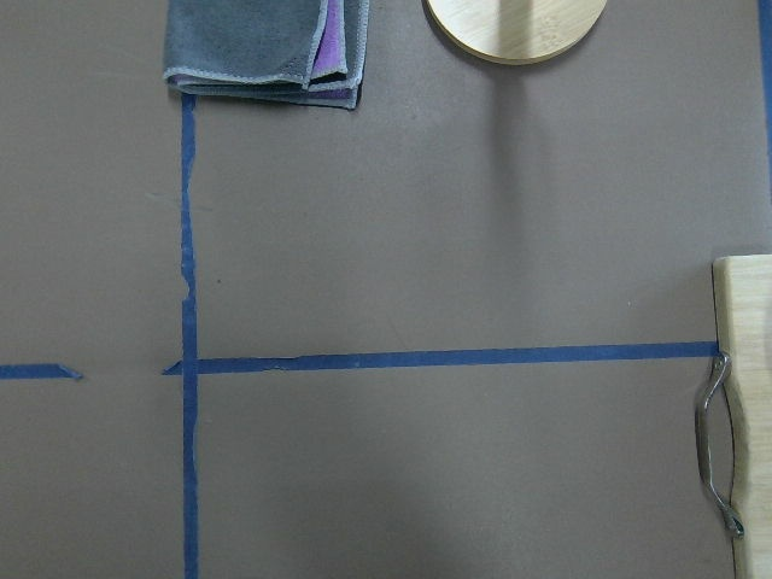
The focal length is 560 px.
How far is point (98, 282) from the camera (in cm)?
38.2
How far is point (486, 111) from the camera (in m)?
0.383
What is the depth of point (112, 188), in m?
0.385
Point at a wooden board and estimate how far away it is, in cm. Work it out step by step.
Position in the image: (502, 30)
Opposite edges: (445, 31), (588, 31)
Apparent size = 588 − 445 = 143 px
Real size ≈ 9.5 cm
Distance = focal length × real size ÷ apparent size = 560 × 9.5 ÷ 143 = 37.2 cm
